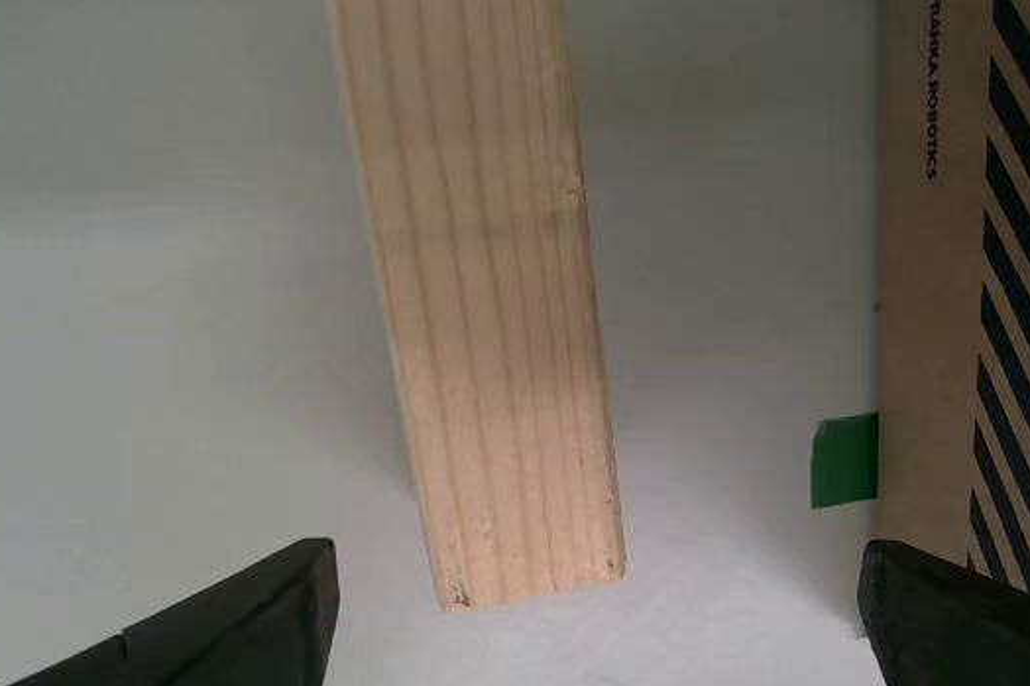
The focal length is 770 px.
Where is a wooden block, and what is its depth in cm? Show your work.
Position in the image: (455, 56)
Opposite edges: (382, 289), (591, 266)
Size in pixels = √((591 - 382)² + (289 - 266)²) = 210 px
Physical size ≈ 3.5 cm
Distance from the camera = focal length · physical size / size in pixels = 770 · 3.5 / 210 = 12.8 cm
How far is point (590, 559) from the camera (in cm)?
14.4
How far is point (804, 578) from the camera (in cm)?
22.7
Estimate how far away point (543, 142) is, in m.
0.125
